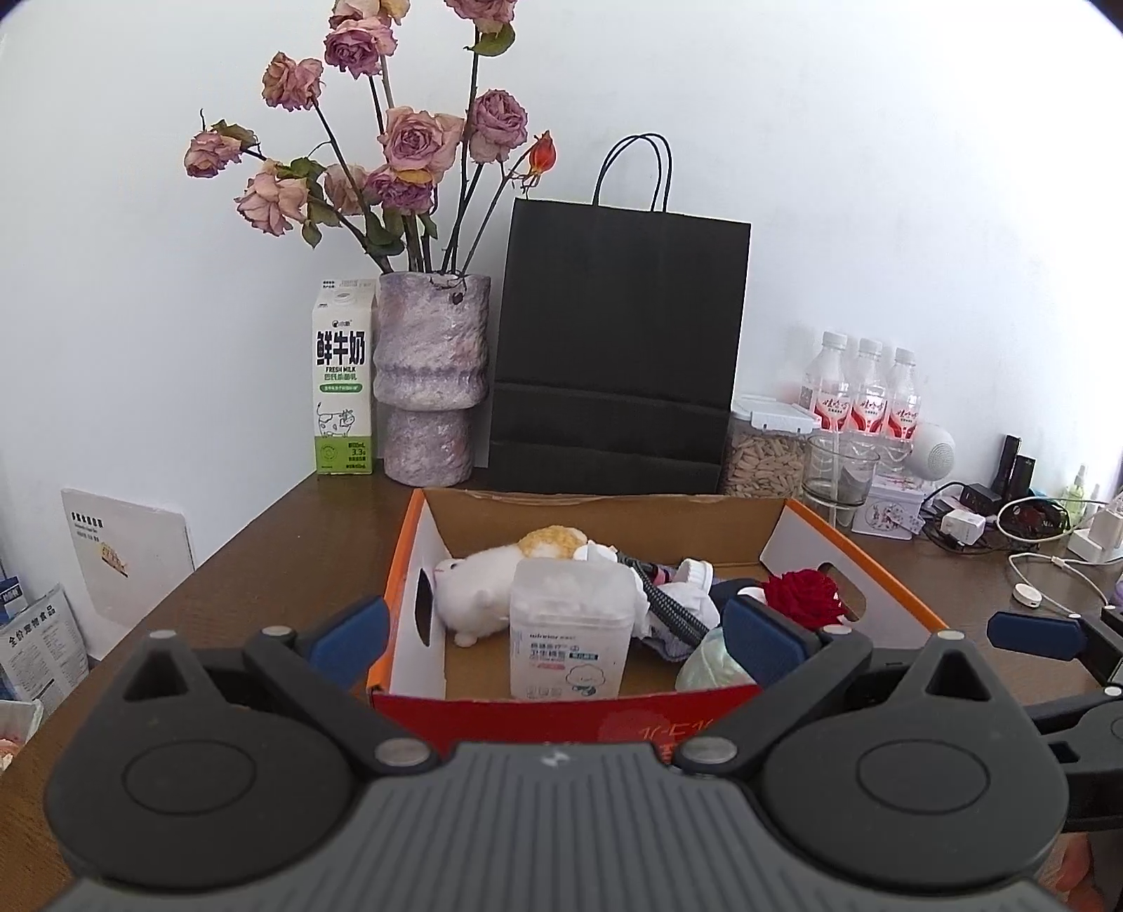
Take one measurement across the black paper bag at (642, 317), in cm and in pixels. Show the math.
Real span: about 25.0 cm
Opposite edges: (502, 305), (740, 326)
Span in pixels = sqrt((740 - 502)^2 + (326 - 305)^2) = 239 px
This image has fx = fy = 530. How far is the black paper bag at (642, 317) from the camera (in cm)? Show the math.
Distance = focal length * real span / span in pixels = 530 * 25.0 / 239 = 55.4 cm
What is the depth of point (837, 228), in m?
0.57
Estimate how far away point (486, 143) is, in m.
0.41
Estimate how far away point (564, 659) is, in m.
0.27
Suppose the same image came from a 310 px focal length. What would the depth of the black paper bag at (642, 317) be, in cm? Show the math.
Distance = focal length * real span / span in pixels = 310 * 25.0 / 239 = 32.4 cm
